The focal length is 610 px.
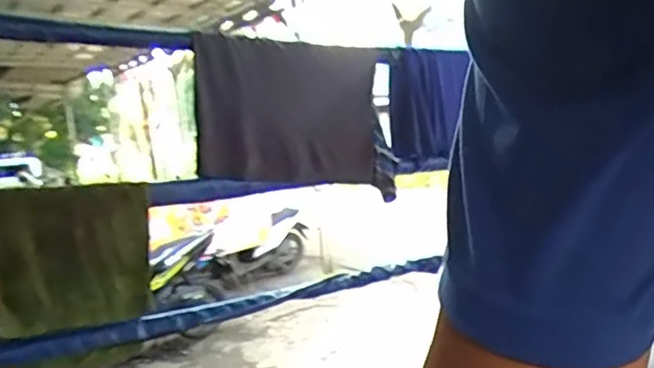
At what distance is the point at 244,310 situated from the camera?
147.3 cm

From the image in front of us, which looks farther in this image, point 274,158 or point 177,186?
point 274,158

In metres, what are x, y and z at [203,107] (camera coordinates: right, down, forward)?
(-0.302, -0.187, 1.478)

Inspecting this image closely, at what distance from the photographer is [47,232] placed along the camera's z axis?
3.611 ft

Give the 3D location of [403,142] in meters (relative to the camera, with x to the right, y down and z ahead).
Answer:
(0.225, -0.120, 1.778)

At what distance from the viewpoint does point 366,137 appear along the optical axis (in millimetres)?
1703

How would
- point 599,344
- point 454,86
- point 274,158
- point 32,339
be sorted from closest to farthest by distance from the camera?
point 599,344 → point 32,339 → point 274,158 → point 454,86

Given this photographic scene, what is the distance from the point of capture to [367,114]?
169.1cm

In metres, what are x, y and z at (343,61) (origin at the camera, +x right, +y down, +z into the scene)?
(0.044, -0.326, 1.616)

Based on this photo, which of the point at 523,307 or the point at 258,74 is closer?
the point at 523,307

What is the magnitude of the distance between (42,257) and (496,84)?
3.525 ft

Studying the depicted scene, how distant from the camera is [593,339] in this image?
0.632ft

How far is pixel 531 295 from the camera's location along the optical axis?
7.72 inches

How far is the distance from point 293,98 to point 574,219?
4.535 feet

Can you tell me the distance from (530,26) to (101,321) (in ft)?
4.11

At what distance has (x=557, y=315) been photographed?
0.19 metres

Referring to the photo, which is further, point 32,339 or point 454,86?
point 454,86

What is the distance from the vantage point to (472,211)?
22.0 cm

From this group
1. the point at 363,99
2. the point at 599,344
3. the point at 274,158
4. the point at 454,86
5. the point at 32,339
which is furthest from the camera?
the point at 454,86

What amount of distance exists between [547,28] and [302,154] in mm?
1359

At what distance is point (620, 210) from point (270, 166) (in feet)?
4.30

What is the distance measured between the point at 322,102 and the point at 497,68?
1.41 meters

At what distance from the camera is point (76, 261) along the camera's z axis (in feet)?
3.89
